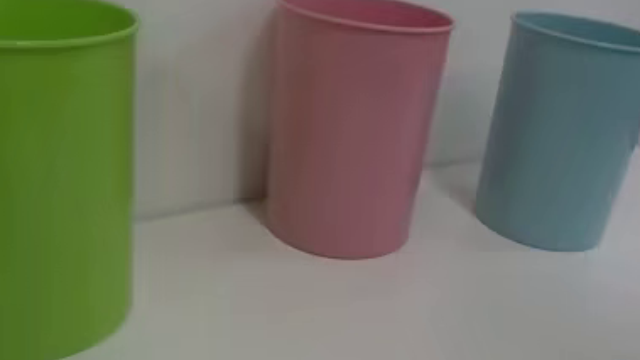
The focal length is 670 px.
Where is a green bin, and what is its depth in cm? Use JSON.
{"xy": [39, 173], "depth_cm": 38.7}
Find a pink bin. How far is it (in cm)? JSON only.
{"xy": [353, 125], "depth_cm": 56.3}
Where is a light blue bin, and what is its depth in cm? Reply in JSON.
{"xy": [563, 130], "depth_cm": 64.7}
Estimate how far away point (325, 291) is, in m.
0.573
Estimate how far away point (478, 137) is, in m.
0.875
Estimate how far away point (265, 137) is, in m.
0.686
